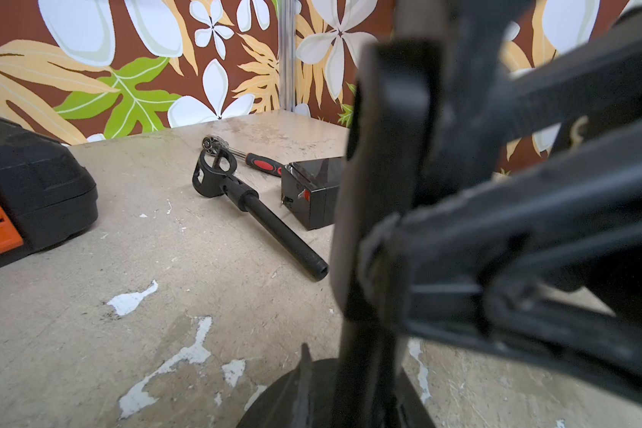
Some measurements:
Operator: How much left-right adjustment before the fingers are lined up with the slim pole at (x=273, y=221)?
Robot: Looks like 75mm left.
Operator: is the small black box at (x=310, y=194) left of the jaws
Robot: yes
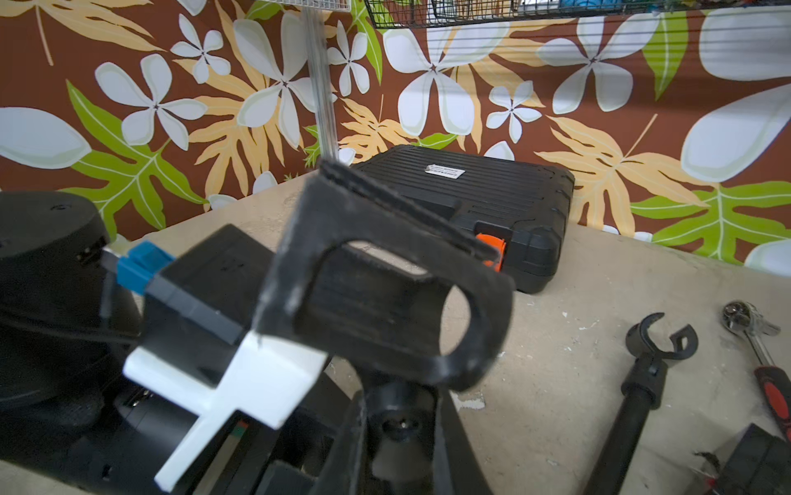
Operator: How much left-right adjustment before the fingers are lined up with the small white sticker at (x=445, y=171)?
Robot: Looks like 85mm right.
Operator: is the black case at (x=492, y=205) left of the jaws
Robot: no
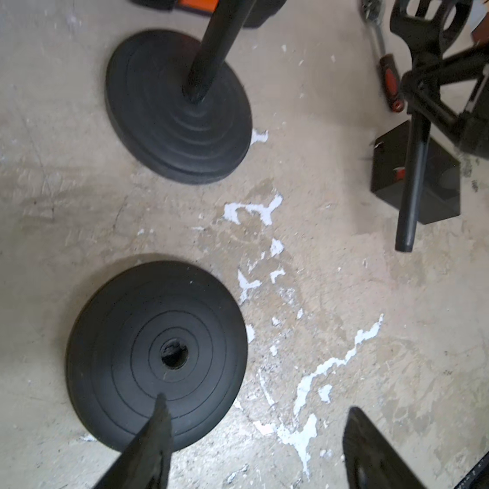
Operator: How much left-right adjustment before the fingers are lined up with the pole at (x=412, y=182)?
Robot: Looks like 131mm right.
Operator: is the small black box at (x=442, y=182) left of the jaws
Robot: no
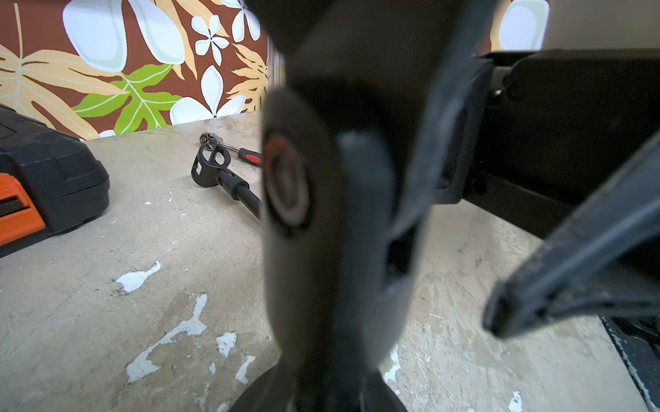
Operator: How much left-right adjustment before the fingers are lined up with the stem at (x=249, y=199)?
Robot: Looks like 88mm left.
Operator: is the black rod at (x=229, y=179) left of the jaws
Robot: yes
